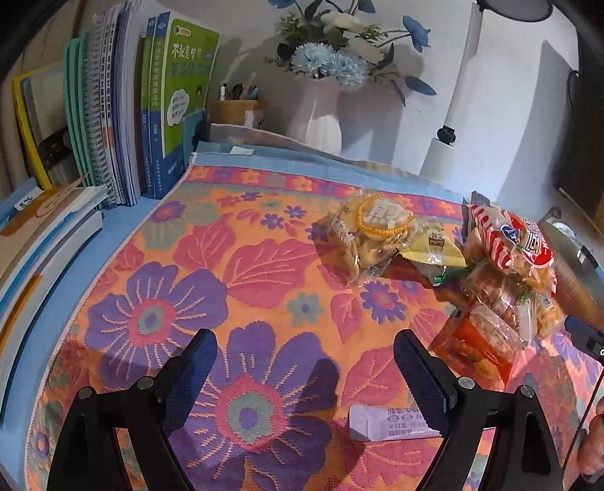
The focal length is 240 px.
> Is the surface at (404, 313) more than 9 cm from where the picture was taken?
yep
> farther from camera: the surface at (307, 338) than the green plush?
I don't see the green plush anywhere in the frame.
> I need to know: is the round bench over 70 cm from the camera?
This image doesn't seem to have a round bench in it.
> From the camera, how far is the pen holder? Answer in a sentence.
That's 32.0 cm.
